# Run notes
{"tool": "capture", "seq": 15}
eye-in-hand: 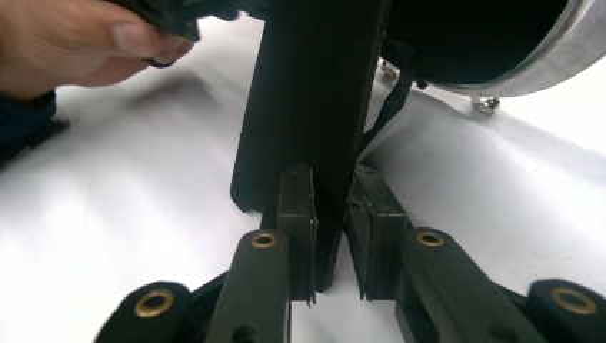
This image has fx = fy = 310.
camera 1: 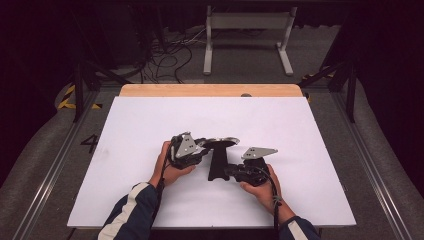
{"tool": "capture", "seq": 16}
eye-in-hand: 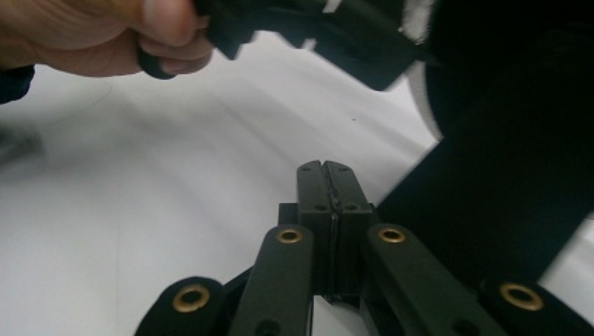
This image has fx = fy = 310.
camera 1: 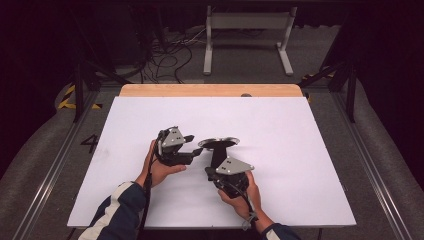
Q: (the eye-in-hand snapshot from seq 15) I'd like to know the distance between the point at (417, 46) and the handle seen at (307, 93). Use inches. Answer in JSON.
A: {"answer_in": 2.9}
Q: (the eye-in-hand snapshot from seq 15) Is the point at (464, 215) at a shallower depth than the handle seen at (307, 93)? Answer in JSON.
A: {"answer": false}
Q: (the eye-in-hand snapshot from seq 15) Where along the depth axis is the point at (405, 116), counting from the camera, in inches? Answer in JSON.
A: {"answer_in": 6.7}
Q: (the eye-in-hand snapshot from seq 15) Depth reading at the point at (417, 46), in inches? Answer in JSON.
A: {"answer_in": 5.3}
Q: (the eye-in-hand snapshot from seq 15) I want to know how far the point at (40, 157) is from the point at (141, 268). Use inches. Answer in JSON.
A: {"answer_in": 5.5}
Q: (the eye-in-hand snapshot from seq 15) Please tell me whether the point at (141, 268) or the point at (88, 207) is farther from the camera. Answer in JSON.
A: {"answer": "point at (88, 207)"}
